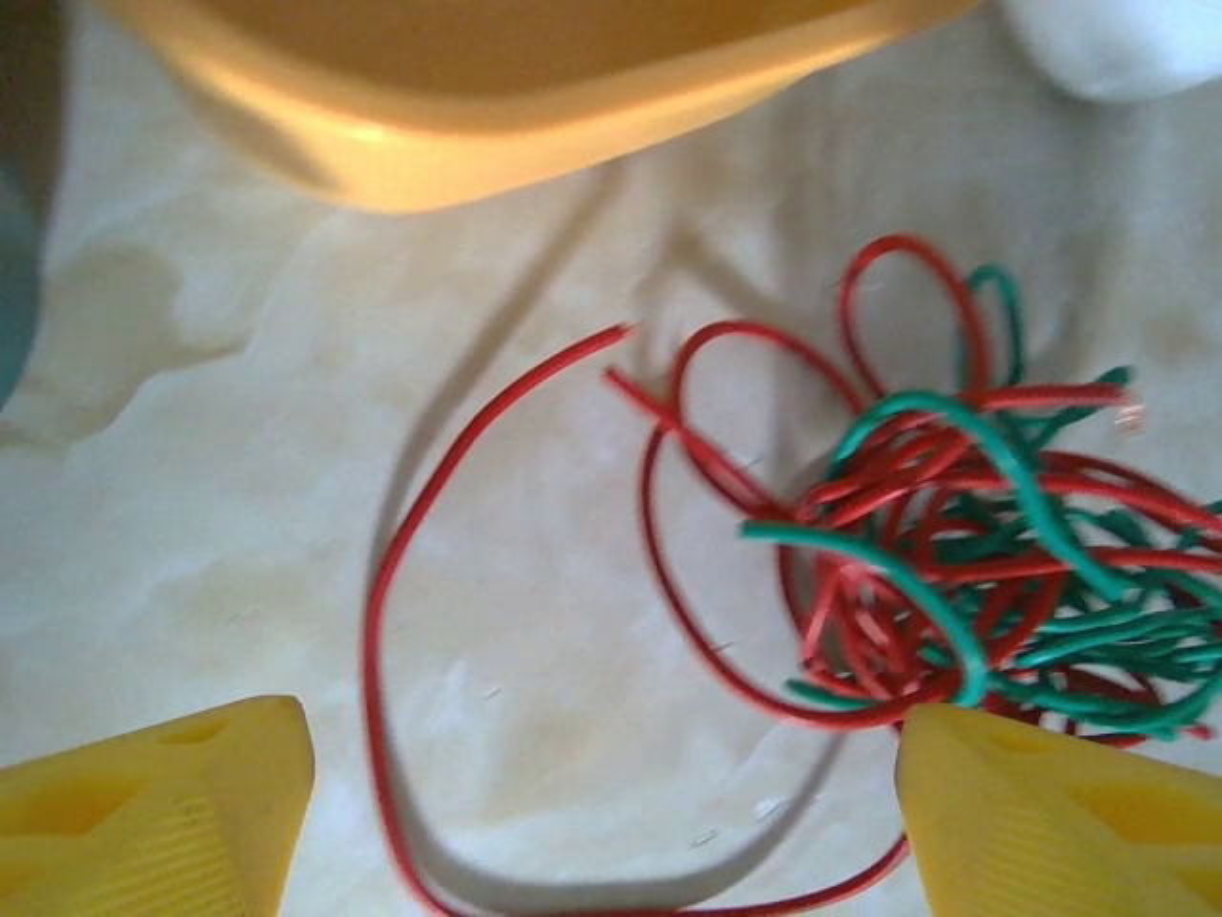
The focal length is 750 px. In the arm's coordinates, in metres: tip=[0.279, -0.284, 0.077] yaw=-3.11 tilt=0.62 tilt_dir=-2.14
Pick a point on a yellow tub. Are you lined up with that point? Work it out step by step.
Yellow tub: at (379, 104)
Where the gripper would land if lowered vertically: (489, 646)
Error right in the picture ≈ -0.030 m
Error up in the picture ≈ 0.073 m
Picture right, in the arm's axes = (cos(yaw), sin(yaw)) = (cos(-3.11), sin(-3.11)) = (-1.000, -0.032)
Picture up, in the arm's axes = (-sin(yaw), cos(yaw)) = (0.032, -1.000)
Move = error right * picture right + error up * picture up = -0.030 * (-1.000, -0.032) + 0.073 * (0.032, -1.000) = (0.032, -0.072) m
Target = tip + move = (0.279, -0.284) + (0.032, -0.072) = (0.311, -0.356) m
Length of the move = sqrt(0.032^2 + (-0.072)^2) = 0.079 m
Lined up (within 0.02 m)? 0.079 >= 0.02, so no
